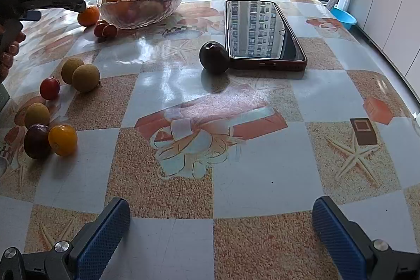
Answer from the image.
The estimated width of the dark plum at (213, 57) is 0.023 m.
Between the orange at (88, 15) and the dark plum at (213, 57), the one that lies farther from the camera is the orange.
